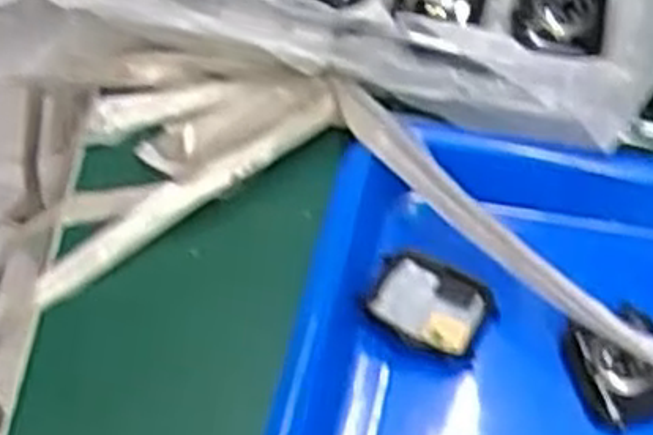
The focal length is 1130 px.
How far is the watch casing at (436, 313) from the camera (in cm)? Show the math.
Edges: (374, 278), (482, 333)
Actual span ≈ 4.5 cm
Span in pixels = sqrt((482 - 374)^2 + (333 - 278)^2) = 121 px
Depth = focal length * actual span / span in pixels = 1130 * 4.5 / 121 = 42.0 cm
